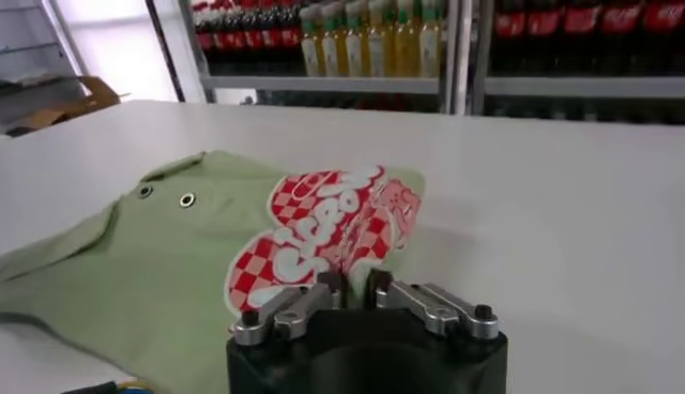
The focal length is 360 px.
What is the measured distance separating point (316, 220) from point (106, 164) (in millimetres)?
422

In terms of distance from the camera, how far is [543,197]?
0.326 m

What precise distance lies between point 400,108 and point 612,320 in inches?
39.25

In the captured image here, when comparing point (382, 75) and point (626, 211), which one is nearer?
point (626, 211)

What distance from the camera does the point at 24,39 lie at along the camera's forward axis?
8.005ft

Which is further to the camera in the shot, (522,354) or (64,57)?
(64,57)

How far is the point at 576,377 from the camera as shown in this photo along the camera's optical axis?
189 millimetres

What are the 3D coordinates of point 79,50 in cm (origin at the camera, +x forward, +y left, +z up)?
(252.4, 191.4, 107.8)

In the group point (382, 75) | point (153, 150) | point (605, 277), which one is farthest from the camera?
point (382, 75)

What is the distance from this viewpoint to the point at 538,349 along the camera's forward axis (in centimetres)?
20.4

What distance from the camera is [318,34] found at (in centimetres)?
103.9

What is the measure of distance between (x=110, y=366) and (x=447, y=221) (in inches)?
10.63

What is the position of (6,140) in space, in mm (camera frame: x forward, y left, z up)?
(648, 624, 111)

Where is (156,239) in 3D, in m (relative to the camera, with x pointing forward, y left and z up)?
(0.291, 0.156, -0.031)

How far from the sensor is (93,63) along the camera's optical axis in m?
2.530

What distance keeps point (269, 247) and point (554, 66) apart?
2.895 feet

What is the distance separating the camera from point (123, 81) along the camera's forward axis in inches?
98.09

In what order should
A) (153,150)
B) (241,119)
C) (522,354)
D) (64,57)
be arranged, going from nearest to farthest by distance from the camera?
1. (522,354)
2. (153,150)
3. (241,119)
4. (64,57)

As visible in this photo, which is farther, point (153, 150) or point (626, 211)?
point (153, 150)

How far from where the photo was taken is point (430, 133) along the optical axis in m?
0.471

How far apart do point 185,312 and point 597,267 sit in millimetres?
294

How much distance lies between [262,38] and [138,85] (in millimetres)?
1807

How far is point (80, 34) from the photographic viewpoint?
2.433 metres
